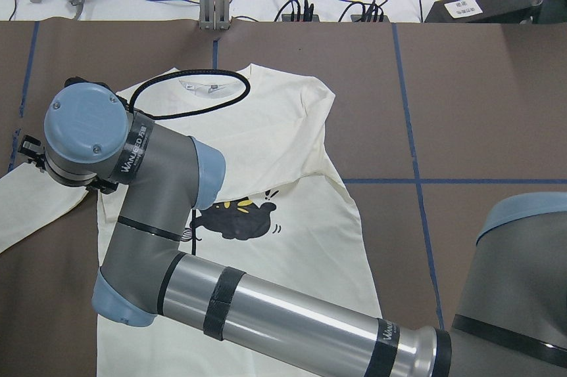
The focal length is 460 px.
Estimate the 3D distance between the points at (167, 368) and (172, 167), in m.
0.408
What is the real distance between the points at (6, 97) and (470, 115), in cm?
97.6
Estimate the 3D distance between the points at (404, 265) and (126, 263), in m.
0.560
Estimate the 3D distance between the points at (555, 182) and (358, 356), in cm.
73.2
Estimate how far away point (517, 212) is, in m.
0.424
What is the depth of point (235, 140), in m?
0.929
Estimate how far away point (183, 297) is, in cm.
47.7
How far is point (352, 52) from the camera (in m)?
1.020
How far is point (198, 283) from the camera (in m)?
0.476
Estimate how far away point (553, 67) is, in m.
1.009
